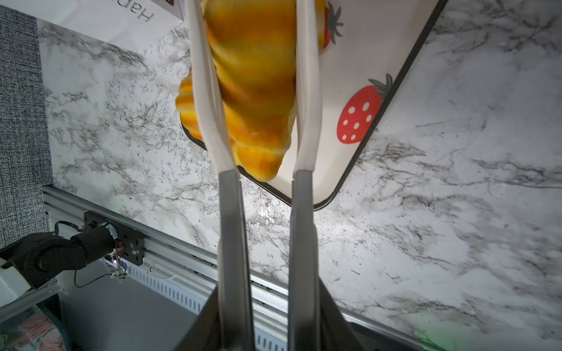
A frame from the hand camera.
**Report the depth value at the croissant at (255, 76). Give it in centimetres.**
10.3

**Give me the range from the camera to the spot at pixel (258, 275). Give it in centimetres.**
32.1

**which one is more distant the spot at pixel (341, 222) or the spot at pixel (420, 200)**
spot at pixel (341, 222)

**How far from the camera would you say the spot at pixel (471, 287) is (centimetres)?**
21.6

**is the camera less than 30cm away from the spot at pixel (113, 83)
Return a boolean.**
False

